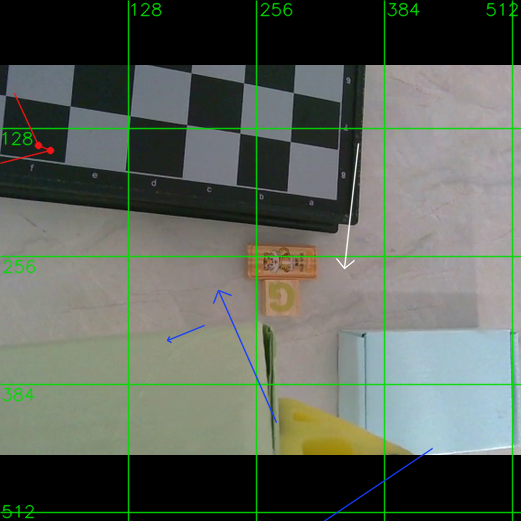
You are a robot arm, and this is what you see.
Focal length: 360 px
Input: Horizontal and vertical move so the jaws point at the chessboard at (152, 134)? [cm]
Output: 7.9cm left and 5.4cm up, roughly.
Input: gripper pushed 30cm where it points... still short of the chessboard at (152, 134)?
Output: no
